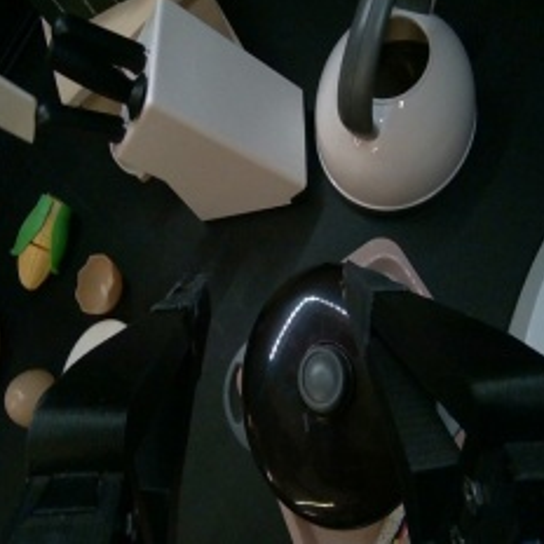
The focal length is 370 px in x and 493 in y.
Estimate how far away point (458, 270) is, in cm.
25.6
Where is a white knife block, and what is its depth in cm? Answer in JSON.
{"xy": [221, 109], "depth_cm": 25.5}
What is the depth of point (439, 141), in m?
0.237
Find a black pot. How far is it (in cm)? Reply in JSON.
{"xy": [310, 402], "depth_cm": 19.2}
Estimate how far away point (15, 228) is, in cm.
44.4
